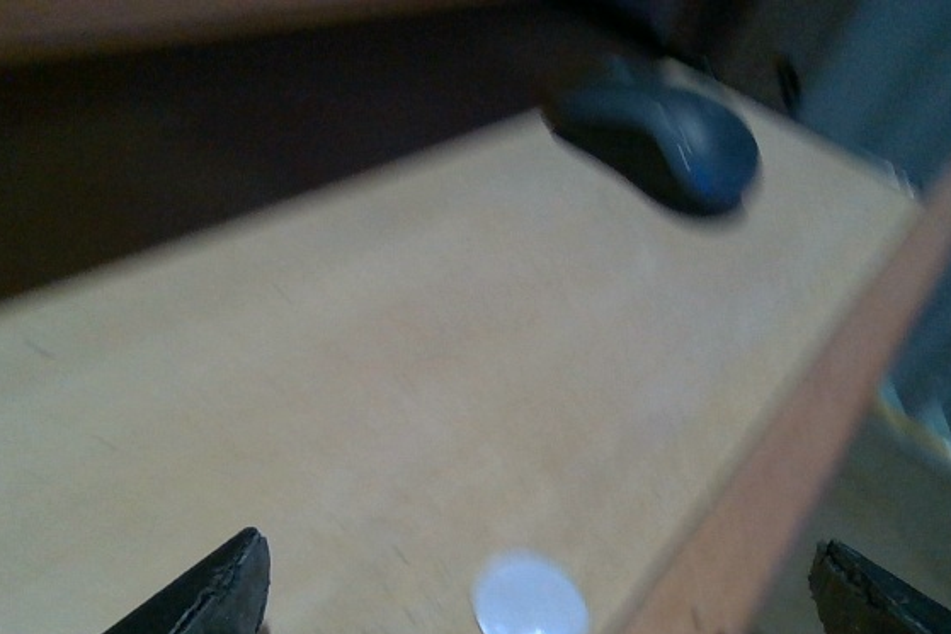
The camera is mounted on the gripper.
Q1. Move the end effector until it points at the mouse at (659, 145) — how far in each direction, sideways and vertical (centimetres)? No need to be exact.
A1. 7 cm to the right and 3 cm up

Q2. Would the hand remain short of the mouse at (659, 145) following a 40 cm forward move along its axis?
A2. no

